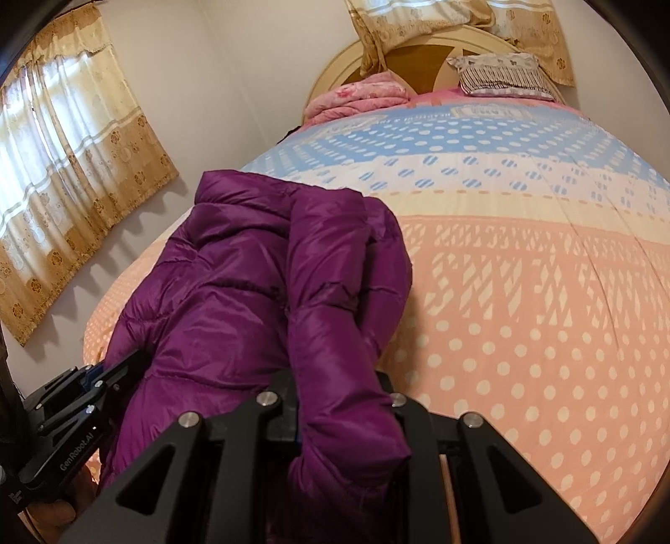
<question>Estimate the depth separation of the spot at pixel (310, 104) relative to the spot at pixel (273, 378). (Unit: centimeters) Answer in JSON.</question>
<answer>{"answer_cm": 112.4}</answer>
